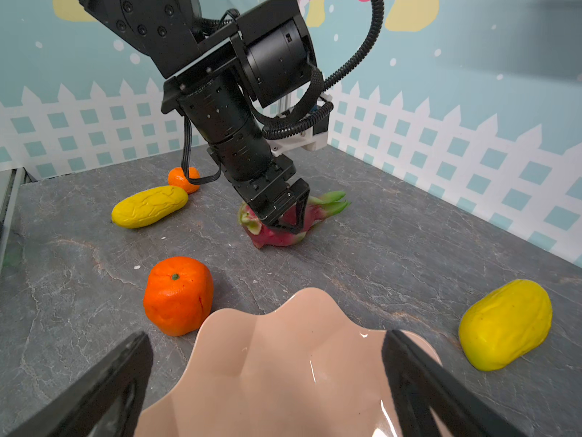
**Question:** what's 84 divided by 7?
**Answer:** 84 divided by 7 is 12.

**Question:** how much further is the surface at <355, 96> than the surface at <2, 294> from the cam
Tell me briefly.
**Answer:** By about 15.3 in.

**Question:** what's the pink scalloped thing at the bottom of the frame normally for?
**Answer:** It's normally used for holding or serving food such as fruit.

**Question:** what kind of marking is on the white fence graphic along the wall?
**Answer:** It has a lattice of blue-green diamond or square shapes.

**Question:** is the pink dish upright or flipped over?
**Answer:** Upright, open side up.

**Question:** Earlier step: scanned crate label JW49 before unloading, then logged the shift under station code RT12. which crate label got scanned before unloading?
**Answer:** The crate label scanned was JW49.

**Question:** Does the bowl at <301, 293> sit beyond the 5 in mark from the camera?
**Answer:** Yes.

**Question:** Check if the surface at <477, 34> is closer to camera than the surface at <463, 413>.
**Answer:** No.

